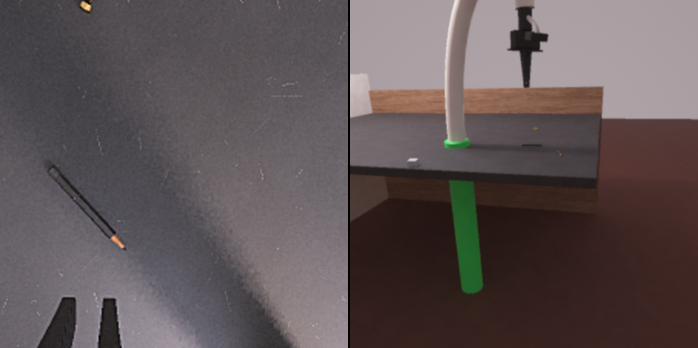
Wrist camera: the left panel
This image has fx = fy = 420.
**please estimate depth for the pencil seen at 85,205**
About 32.6 cm.

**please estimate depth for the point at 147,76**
About 33.1 cm.

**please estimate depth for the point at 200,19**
About 33.3 cm.

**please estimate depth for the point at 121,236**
About 34.1 cm.

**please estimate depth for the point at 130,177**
About 33.7 cm.

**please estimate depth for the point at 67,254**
About 33.5 cm.

